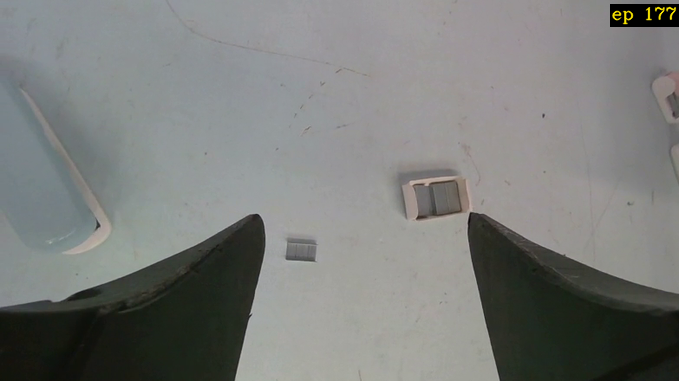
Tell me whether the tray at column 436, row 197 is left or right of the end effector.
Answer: Measured against the claw, the tray at column 436, row 197 lies right.
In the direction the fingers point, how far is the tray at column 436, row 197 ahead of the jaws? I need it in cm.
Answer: The gripper's remaining advance to be level with the tray at column 436, row 197 is 11.1 cm.
